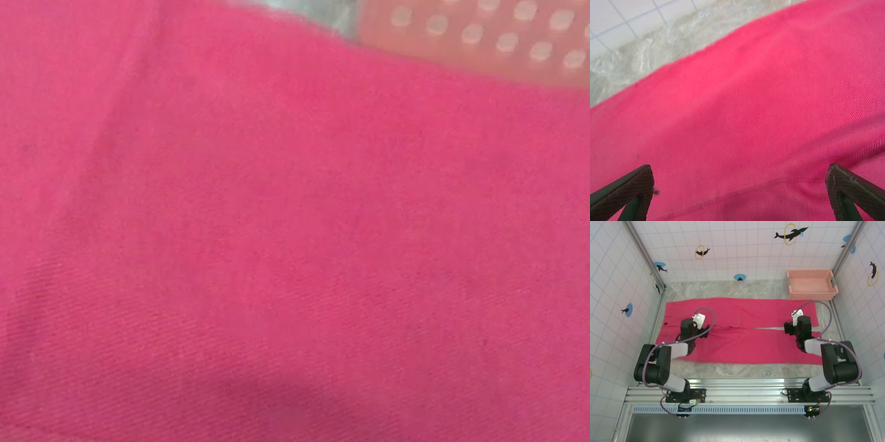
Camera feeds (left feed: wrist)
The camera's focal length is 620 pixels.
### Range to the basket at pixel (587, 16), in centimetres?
About 23.9 cm from the camera.

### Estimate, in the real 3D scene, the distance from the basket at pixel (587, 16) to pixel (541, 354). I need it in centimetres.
It's about 13.2 cm.

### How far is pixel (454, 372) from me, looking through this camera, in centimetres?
Close to 18.4 cm.

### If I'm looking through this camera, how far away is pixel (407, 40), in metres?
Depth: 0.261 m.

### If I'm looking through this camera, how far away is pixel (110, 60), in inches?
It's about 9.4 in away.

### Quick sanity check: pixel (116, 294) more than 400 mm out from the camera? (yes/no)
No.

